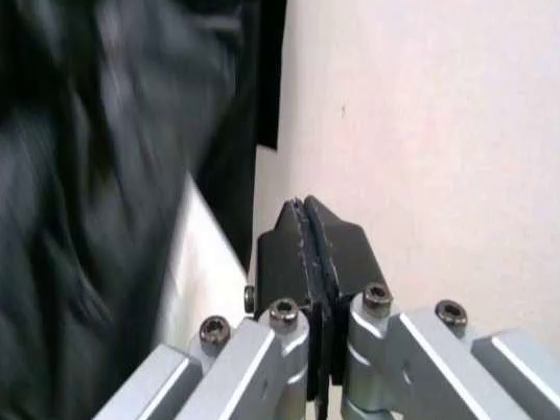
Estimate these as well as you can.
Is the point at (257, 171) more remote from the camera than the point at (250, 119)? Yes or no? Yes.
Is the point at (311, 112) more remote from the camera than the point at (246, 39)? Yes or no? Yes.
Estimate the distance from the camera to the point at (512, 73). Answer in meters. 0.360
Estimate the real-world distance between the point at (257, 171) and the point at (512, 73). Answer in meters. 0.279
